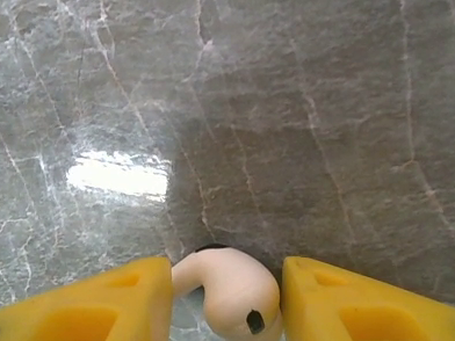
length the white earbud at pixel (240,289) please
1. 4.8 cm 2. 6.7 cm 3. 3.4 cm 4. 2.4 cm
4

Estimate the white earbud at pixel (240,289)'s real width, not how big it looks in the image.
1.5 cm

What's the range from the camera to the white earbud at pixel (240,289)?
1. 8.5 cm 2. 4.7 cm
1

